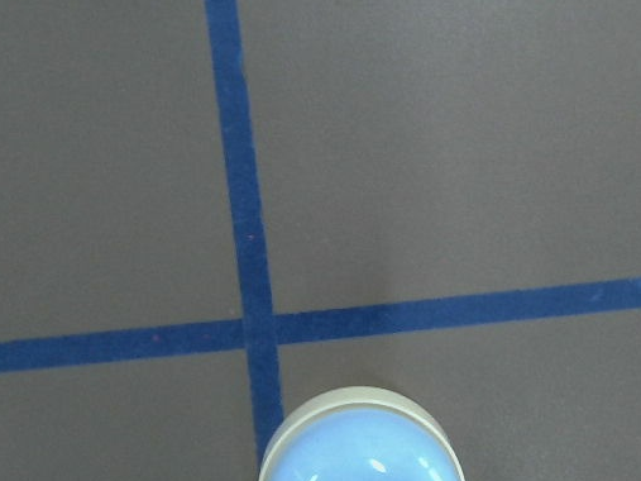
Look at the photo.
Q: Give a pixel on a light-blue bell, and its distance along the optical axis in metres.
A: column 359, row 477, 0.156 meters
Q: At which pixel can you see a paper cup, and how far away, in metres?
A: I'd need a view that shows the paper cup, and this one doesn't.
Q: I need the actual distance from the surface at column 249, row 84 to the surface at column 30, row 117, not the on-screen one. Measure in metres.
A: 0.070 meters
